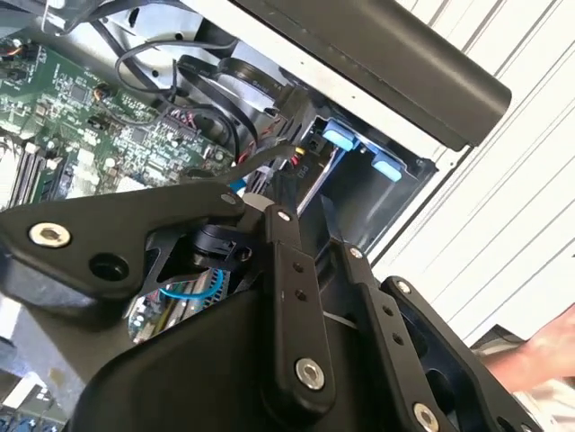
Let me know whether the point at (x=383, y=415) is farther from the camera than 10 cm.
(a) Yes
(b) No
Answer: b
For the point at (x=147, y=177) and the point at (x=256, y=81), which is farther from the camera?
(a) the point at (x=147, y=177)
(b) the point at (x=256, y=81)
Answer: a
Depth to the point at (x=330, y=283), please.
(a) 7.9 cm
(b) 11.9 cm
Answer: b
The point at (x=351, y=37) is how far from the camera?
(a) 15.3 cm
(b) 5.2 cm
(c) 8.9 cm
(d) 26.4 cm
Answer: a
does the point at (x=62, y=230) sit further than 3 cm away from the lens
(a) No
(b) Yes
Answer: b
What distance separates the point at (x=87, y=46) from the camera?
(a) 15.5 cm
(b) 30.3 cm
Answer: b
